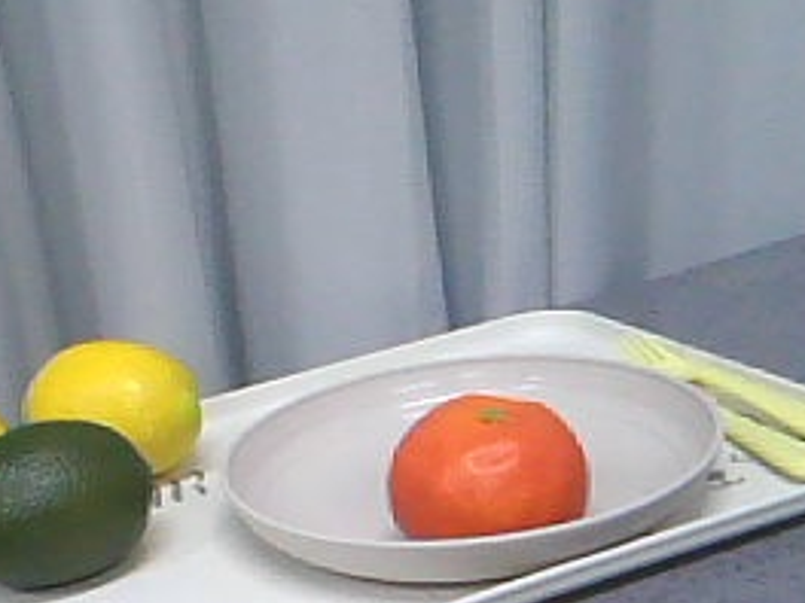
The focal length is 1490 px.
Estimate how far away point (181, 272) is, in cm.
74.6
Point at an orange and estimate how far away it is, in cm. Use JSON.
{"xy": [486, 467], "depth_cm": 51.4}
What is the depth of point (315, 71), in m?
0.747
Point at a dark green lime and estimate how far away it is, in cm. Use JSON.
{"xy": [44, 507], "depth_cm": 55.6}
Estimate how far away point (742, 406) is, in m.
0.631
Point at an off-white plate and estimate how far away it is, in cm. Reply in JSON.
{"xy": [309, 467], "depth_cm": 66.0}
